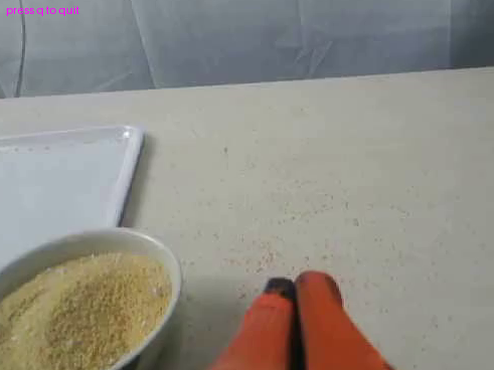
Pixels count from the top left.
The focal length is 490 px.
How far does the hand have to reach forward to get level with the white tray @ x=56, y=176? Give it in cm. approx. 37.2 cm
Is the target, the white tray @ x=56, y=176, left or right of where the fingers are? left
